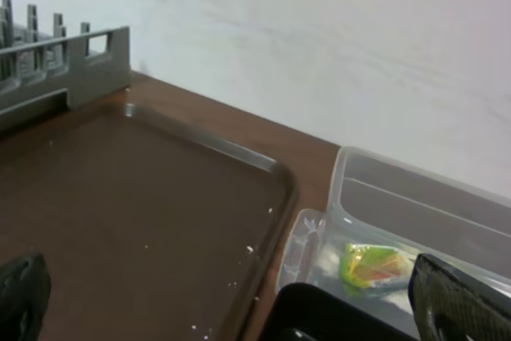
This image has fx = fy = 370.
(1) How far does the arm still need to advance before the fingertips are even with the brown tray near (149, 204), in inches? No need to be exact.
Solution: 10
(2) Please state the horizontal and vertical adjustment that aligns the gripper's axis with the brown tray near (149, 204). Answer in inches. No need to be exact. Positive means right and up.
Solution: -3, -5
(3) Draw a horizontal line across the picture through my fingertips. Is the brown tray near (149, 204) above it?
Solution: yes
